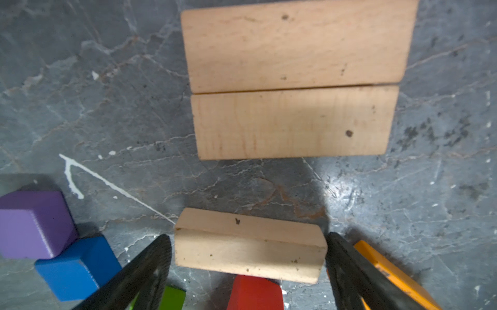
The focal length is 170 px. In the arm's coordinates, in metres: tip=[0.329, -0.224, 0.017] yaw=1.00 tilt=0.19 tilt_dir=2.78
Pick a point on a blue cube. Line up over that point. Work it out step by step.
Blue cube: pixel (75, 268)
Where the gripper would land: (246, 247)
Gap right in the picture ≈ -0.092 m
Gap up in the picture ≈ -0.010 m
Picture right, in the arm's axes = (cos(yaw), sin(yaw)) = (cos(1.00), sin(1.00)) = (0.540, 0.841)
Picture up, in the arm's axes = (-sin(yaw), cos(yaw)) = (-0.841, 0.540)
Move = gap right × picture right + gap up × picture up = -0.092 × (0.540, 0.841) + (-0.010) × (-0.841, 0.540) = (-0.041, -0.083) m
New position = tip + move = (0.329, -0.224) + (-0.041, -0.083) = (0.288, -0.307) m
Distance to move = √((-0.041)² + (-0.083)²) = 0.093 m
Lined up before moving (within 0.02 m)? 0.093 ≥ 0.02, so no
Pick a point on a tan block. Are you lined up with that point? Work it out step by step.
Tan block: pixel (248, 255)
Where the gripper would land: (246, 247)
Gap right in the picture ≈ 0.001 m
Gap up in the picture ≈ 0.003 m
Picture right, in the arm's axes = (cos(yaw), sin(yaw)) = (cos(1.00), sin(1.00)) = (0.540, 0.841)
Picture up, in the arm's axes = (-sin(yaw), cos(yaw)) = (-0.841, 0.540)
Move = gap right × picture right + gap up × picture up = 0.001 × (0.540, 0.841) + 0.003 × (-0.841, 0.540) = (-0.002, 0.002) m
New position = tip + move = (0.329, -0.224) + (-0.002, 0.002) = (0.327, -0.222) m
Distance to move = √((-0.002)² + 0.002²) = 0.003 m
Lined up (within 0.02 m)? 0.003 < 0.02, so yes
